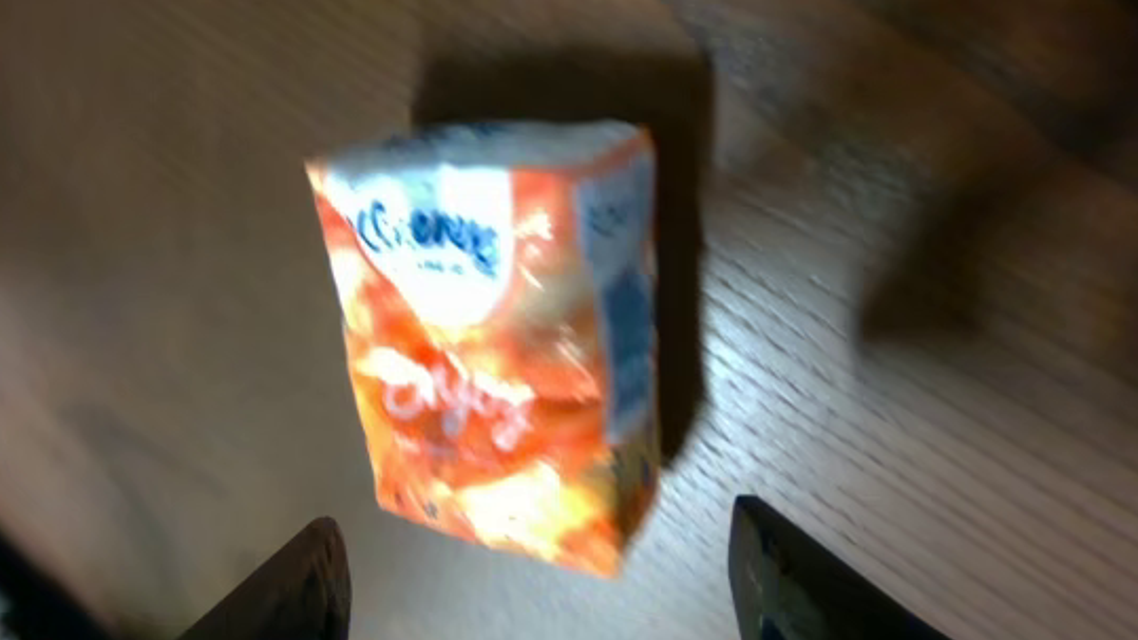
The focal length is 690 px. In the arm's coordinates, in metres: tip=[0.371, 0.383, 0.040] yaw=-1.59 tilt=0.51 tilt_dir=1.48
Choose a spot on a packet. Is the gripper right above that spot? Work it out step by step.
Packet: pixel (486, 218)
Going straight down, the gripper lands at: (571, 499)
Offset right in the image ≈ -0.013 m
Offset up in the image ≈ 0.045 m
Image right, in the arm's axes = (cos(yaw), sin(yaw)) = (cos(-1.59), sin(-1.59)) = (-0.019, -1.000)
Image up, in the arm's axes = (-sin(yaw), cos(yaw)) = (1.000, -0.019)
Move = offset right × image right + offset up × image up = -0.013 × (-0.019, -1.000) + 0.045 × (1.000, -0.019) = (0.045, 0.012) m
New position = tip + move = (0.371, 0.383) + (0.045, 0.012) = (0.416, 0.395) m
Distance to move = √(0.045² + 0.012²) = 0.047 m
Lined up (within 0.02 m)? 0.047 ≥ 0.02, so no
